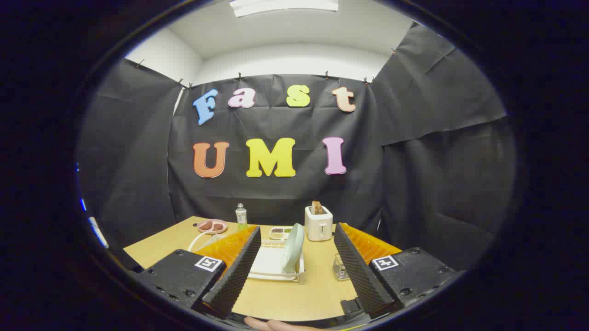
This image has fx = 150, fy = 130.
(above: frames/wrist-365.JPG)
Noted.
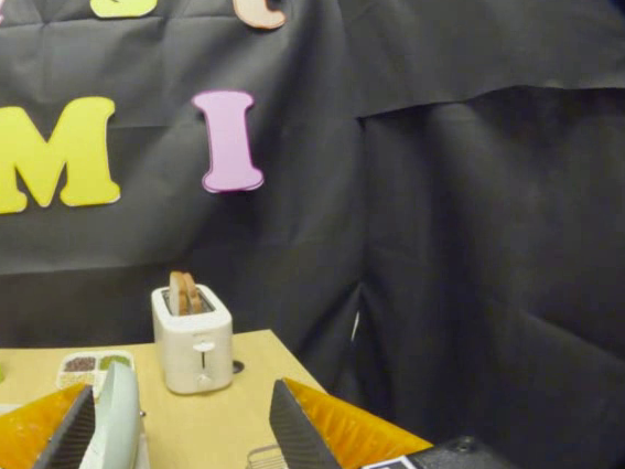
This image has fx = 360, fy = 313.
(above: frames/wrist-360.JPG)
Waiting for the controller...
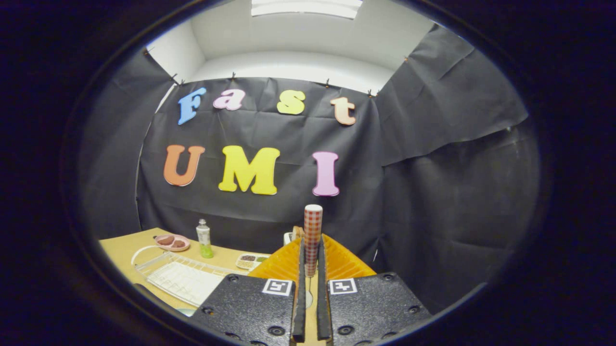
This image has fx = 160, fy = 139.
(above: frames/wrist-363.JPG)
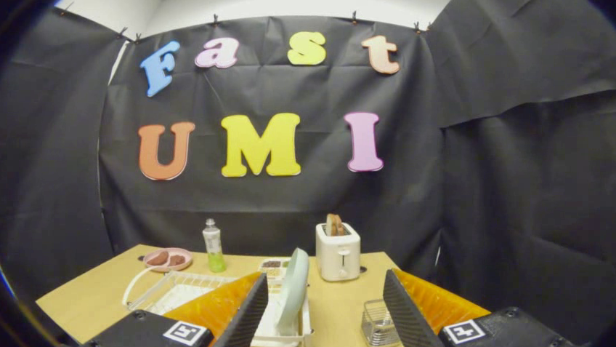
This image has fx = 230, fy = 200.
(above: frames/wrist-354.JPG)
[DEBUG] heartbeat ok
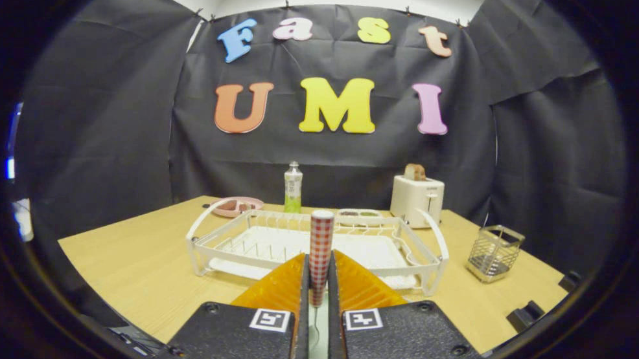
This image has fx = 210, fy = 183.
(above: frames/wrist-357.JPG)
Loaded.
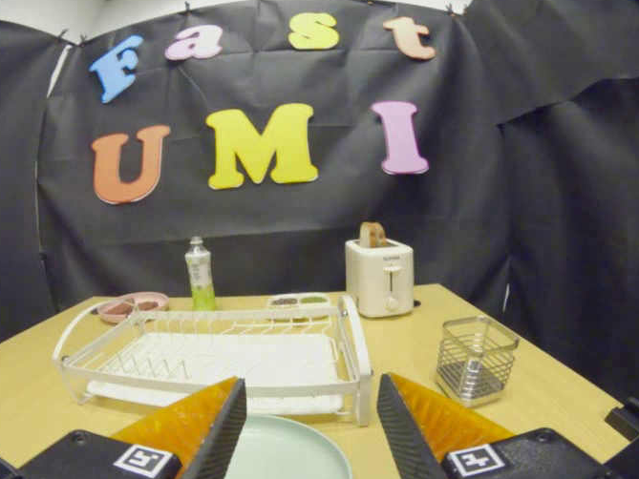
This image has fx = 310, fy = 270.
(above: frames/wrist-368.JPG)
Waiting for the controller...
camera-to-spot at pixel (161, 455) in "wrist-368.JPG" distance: 0.06m.
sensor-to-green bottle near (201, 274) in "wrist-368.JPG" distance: 0.68m.
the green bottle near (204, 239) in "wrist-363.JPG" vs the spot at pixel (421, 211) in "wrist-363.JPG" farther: The spot at pixel (421, 211) in "wrist-363.JPG".
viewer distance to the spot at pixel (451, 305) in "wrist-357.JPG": 0.21m.
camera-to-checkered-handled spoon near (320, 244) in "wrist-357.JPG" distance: 0.11m.
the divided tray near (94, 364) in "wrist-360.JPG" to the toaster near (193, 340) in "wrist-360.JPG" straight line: 0.27m.
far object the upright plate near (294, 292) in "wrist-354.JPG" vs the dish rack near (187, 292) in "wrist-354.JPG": The dish rack.
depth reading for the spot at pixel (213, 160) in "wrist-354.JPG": 0.97m.
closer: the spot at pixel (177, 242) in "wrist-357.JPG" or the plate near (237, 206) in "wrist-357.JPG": The spot at pixel (177, 242) in "wrist-357.JPG".
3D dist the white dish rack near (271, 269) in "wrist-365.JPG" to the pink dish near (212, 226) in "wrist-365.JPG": 0.54m.
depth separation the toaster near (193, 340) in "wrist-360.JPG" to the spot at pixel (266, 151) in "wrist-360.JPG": 0.39m.
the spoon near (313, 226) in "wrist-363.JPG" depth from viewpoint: 0.12m.
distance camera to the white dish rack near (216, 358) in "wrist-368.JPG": 0.43m.
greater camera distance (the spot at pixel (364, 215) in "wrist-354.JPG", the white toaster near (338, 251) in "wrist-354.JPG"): The spot at pixel (364, 215) in "wrist-354.JPG".
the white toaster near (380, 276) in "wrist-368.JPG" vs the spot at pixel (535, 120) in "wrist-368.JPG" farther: The spot at pixel (535, 120) in "wrist-368.JPG".
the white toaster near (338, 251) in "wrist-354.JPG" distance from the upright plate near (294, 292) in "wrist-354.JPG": 0.33m.
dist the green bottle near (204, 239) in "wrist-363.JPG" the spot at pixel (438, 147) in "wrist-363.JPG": 1.12m.
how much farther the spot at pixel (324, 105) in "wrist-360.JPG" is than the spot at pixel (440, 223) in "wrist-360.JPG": 0.21m.
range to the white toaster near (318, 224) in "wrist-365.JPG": 0.67m.
